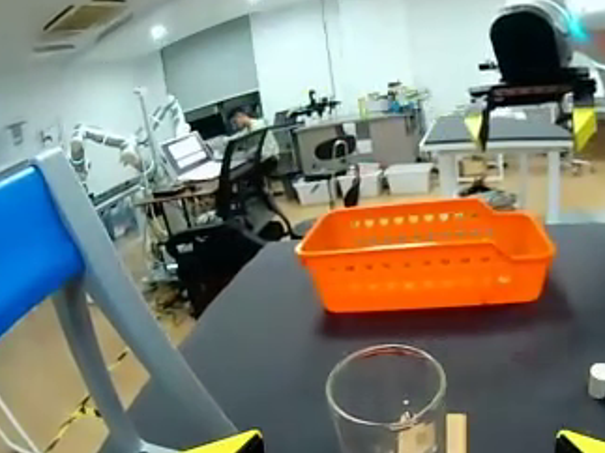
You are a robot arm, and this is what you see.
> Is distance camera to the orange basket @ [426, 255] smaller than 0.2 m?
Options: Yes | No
No
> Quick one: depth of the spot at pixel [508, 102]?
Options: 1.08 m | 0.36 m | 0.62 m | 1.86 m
0.36 m
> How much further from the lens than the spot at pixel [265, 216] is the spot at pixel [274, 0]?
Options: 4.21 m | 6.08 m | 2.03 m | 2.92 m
2.92 m
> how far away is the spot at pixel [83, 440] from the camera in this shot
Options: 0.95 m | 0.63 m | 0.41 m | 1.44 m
1.44 m
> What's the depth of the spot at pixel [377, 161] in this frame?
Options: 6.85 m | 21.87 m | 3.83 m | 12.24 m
3.83 m
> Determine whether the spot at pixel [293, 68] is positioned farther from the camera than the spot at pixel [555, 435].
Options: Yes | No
Yes
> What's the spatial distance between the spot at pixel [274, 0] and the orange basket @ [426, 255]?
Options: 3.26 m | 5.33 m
5.33 m
